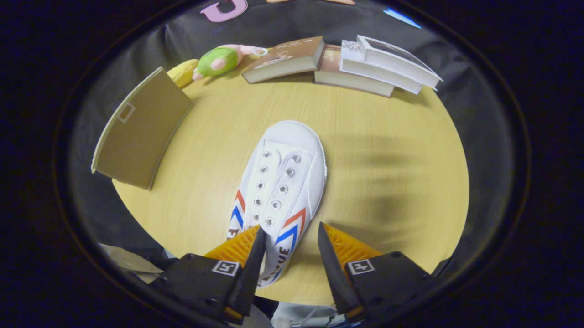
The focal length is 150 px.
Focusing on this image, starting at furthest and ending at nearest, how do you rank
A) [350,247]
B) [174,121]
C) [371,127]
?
[174,121] → [371,127] → [350,247]

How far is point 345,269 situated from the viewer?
0.222 ft

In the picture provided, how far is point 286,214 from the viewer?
5.33 inches

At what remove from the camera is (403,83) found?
18.1 cm

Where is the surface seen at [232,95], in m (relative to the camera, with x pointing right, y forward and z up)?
(-0.142, 0.273, 0.190)

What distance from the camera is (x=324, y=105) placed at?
0.231 meters

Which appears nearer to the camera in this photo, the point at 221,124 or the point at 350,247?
the point at 350,247

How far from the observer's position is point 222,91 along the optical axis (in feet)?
0.935

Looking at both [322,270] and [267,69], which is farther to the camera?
[267,69]

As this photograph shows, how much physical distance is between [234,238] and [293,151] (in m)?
0.114

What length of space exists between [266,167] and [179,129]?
289mm

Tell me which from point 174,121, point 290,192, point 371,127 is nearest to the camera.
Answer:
point 290,192

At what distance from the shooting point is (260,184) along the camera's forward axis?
0.152m

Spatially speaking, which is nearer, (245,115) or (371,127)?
(371,127)

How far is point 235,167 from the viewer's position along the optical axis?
0.694 ft

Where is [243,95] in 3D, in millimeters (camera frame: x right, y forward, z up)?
(-111, 266, 180)

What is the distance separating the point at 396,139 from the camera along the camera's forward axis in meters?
0.198

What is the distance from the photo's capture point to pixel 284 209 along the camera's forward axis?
0.137m

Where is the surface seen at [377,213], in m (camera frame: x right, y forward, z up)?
(0.105, 0.167, -0.065)

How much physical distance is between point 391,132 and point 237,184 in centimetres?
25.7

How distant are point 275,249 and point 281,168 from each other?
0.310 ft

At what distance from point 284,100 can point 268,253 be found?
266 mm

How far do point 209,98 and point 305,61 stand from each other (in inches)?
9.70
